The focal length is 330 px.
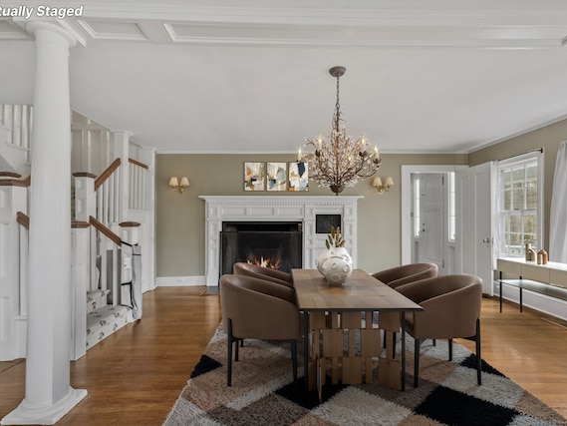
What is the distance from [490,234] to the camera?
500cm

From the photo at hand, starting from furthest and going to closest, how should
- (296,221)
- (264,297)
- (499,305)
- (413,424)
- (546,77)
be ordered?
1. (296,221)
2. (499,305)
3. (546,77)
4. (264,297)
5. (413,424)

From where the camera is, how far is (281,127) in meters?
4.55

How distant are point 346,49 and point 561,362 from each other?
3.13 m

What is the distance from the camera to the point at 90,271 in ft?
12.8

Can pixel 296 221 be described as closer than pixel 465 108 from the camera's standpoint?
No

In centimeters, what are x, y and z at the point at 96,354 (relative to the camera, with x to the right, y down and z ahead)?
(-169, 128, 300)

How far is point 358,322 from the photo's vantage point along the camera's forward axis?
2273mm

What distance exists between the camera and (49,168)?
2003 millimetres

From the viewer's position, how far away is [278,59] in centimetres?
262

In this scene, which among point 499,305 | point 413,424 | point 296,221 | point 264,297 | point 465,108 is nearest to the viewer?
point 413,424

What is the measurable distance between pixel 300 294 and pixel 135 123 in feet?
11.1

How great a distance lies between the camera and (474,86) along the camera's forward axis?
3135mm

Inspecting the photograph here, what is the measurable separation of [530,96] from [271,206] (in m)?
3.91

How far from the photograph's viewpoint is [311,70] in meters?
2.82

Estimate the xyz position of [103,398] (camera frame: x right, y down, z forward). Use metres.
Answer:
(-1.23, 1.26, 2.26)

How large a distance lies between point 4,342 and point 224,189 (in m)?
3.80

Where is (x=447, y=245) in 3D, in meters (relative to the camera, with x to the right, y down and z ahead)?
(3.20, 0.64, 6.41)

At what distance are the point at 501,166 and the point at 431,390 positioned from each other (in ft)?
13.8

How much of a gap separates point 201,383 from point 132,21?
2.47 metres

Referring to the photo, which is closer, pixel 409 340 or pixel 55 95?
pixel 55 95

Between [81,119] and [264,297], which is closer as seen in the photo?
[264,297]

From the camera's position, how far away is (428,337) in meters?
2.33
